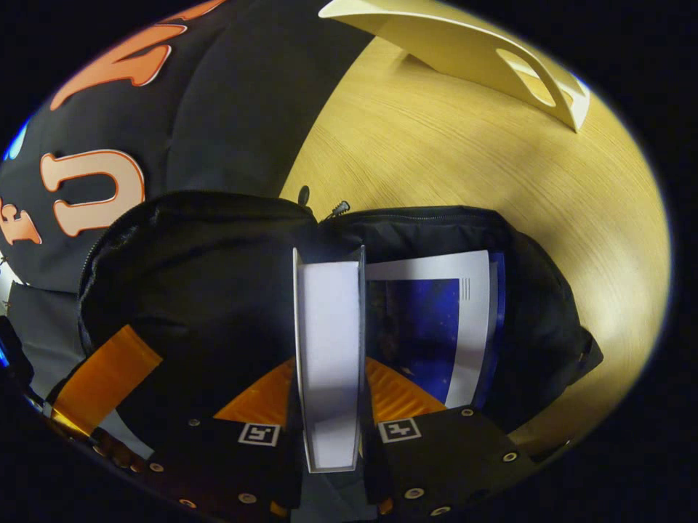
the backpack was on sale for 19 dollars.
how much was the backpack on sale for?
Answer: 19 dollars
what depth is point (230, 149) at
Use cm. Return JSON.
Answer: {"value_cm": 40.8}
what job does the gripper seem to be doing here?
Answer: it seems to be moving a thick book into or out of an open bag.
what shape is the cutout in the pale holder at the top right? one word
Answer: oval
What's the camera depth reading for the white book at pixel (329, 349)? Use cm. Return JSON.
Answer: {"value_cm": 10.6}
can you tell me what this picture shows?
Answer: a gripper holds a thick white book over an open black bag on a wooden table, with a blue and white book or booklet in the bag and a pale holder nearby.
